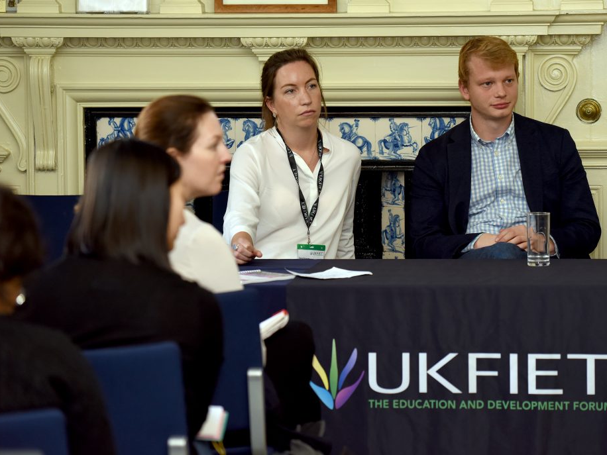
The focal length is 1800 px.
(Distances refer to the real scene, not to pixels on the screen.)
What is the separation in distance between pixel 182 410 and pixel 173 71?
20.3 ft

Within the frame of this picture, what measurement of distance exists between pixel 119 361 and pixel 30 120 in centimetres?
640

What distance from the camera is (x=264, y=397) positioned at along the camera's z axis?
340 cm

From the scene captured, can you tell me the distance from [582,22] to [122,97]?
2.25 meters

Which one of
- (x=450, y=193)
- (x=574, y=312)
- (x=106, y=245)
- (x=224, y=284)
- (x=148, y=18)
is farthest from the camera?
(x=148, y=18)

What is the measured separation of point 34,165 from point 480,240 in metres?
3.23

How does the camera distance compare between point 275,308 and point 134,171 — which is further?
point 275,308

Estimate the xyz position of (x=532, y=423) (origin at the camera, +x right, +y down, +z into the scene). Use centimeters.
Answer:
(59, 50, 461)

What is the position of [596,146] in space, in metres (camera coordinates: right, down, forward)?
(1.38, -0.38, 8.48)

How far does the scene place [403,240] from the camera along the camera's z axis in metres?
8.88

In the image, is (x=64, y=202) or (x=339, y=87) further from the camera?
(x=339, y=87)

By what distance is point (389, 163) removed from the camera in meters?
8.72

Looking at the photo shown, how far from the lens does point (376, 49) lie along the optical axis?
8.65 meters

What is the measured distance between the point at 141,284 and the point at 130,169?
0.82 ft

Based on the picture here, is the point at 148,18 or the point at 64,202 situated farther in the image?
the point at 148,18

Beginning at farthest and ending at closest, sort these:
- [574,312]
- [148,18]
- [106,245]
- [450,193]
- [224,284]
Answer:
[148,18] > [450,193] > [574,312] > [224,284] > [106,245]

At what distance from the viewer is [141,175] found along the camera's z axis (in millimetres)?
3020

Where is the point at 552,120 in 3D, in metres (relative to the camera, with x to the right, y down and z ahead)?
(1.19, -0.51, 8.60)

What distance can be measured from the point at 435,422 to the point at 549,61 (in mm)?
4228

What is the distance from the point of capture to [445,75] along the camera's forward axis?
28.2 ft

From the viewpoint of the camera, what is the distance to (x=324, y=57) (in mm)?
8673

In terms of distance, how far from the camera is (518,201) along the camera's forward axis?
267 inches

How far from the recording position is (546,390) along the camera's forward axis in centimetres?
460
